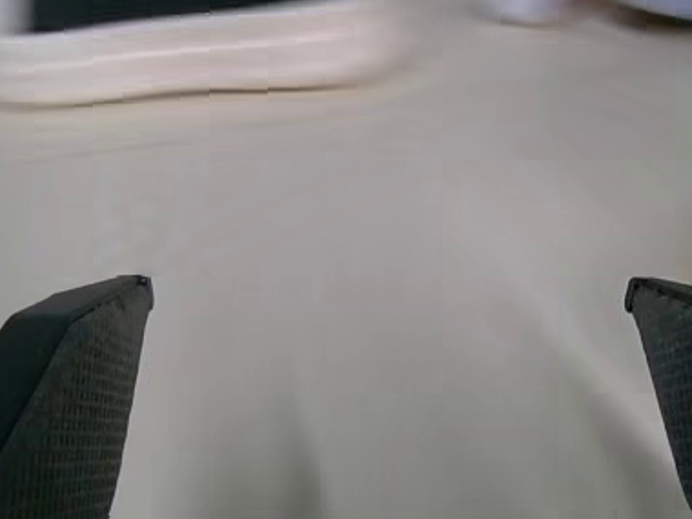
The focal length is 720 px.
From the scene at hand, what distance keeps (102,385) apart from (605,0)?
0.377 metres

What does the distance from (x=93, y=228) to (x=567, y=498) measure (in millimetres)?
184

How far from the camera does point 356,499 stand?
0.154 metres

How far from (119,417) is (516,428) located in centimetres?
10.3

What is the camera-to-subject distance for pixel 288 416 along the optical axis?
17.4 cm

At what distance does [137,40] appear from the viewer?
34.0cm

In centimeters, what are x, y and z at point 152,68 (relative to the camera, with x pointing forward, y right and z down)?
(34.5, -9.4, -9.3)

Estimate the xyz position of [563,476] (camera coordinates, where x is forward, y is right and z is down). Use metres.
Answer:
(0.154, 0.046, 0.046)

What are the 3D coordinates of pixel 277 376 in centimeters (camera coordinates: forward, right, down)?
(18.5, -1.8, 3.0)

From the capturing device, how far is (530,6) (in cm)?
37.6

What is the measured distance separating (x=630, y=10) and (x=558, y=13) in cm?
3.6

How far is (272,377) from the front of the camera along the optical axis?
18.5 centimetres

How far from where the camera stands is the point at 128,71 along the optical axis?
1.138 feet

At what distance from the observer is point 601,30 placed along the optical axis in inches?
14.04

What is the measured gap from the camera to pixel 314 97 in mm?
333

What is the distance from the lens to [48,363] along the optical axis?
2.70 inches

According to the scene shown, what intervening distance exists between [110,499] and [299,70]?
28.1 centimetres
